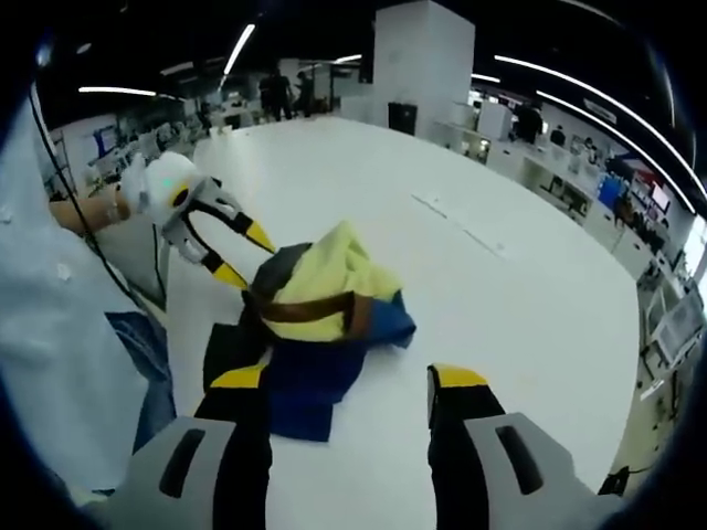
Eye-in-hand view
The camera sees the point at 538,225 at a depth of 50.2 cm.
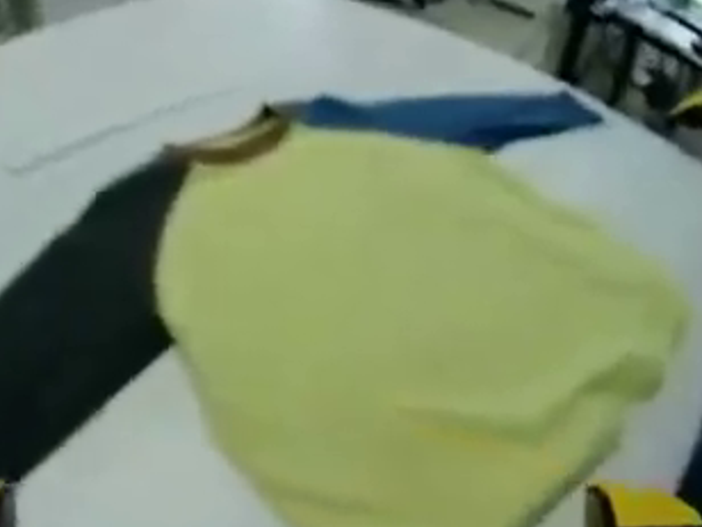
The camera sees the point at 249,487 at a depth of 21.4 cm.
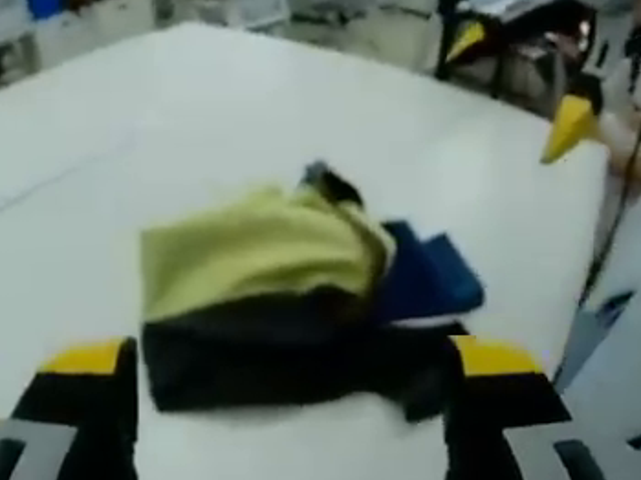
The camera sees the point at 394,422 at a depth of 24.1 cm.
